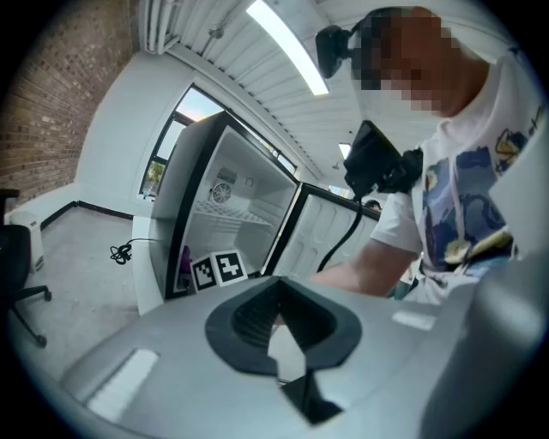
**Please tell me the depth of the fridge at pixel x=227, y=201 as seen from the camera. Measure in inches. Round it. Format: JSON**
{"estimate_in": 20}

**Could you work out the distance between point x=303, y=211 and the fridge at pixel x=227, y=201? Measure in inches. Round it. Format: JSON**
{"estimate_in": 12}

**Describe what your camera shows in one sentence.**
A dark gripper is in the foreground of a white-walled room, with an open small fridge behind it and a person in a printed white top on the right.

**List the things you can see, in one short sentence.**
I can see a gripper, an open fridge, black-and-white square markers, a person, a window, a ceiling light, a black chair and a cable on the floor.

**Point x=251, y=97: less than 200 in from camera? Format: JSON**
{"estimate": true}

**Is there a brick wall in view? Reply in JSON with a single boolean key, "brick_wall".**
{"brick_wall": true}

